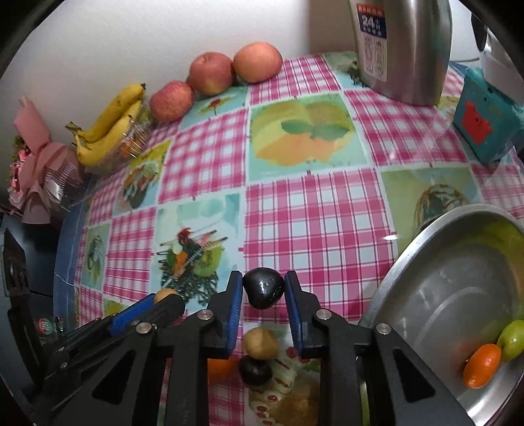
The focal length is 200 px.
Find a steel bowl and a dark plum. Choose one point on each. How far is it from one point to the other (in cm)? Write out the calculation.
Steel bowl: at (422, 262), depth ≈ 10.2 cm
Dark plum: at (263, 292), depth ≈ 11.4 cm
Offset across the image ≈ 10.9 cm
Depth offset = 11.4 - 10.2 = 1.2 cm
Total distance = √(offset across the image² + depth offset²) = √(10.9² + 1.2²) = 11.0 cm
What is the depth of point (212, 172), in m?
0.213
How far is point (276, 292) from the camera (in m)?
0.115
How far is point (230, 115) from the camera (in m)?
0.239
